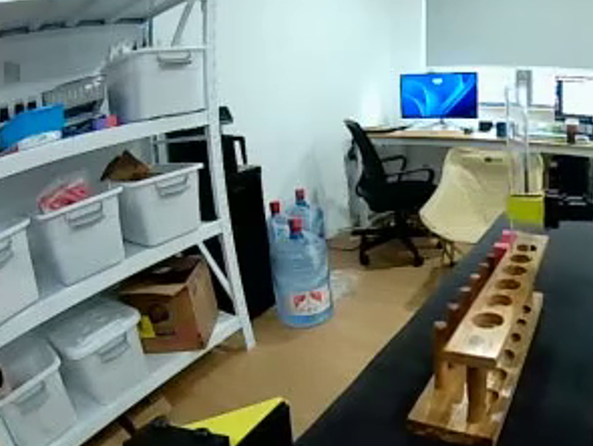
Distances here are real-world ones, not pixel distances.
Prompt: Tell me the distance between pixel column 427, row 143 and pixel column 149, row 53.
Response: Around 5.8 feet.

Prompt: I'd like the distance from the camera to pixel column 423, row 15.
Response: Depth: 9.4 feet.

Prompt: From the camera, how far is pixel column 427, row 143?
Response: I'd say 8.1 feet.

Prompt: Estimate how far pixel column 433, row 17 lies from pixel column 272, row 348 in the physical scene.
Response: 8.4 feet

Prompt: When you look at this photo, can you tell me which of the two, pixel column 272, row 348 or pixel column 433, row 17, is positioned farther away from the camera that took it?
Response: Pixel column 433, row 17 is further.

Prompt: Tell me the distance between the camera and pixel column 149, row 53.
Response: Its depth is about 4.1 feet.

